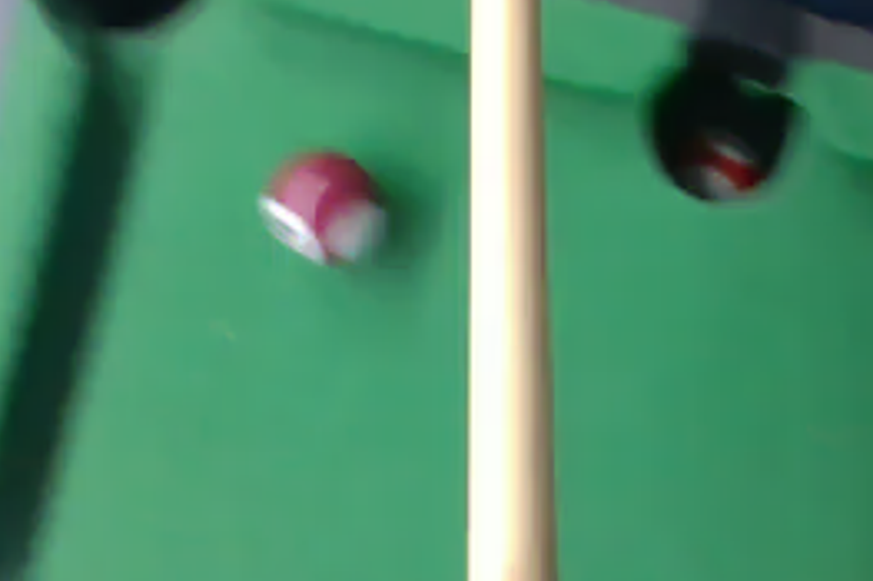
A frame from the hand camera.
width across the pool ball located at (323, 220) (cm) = 2.6
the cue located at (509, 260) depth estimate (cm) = 18.3
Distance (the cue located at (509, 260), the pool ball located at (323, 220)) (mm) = 149
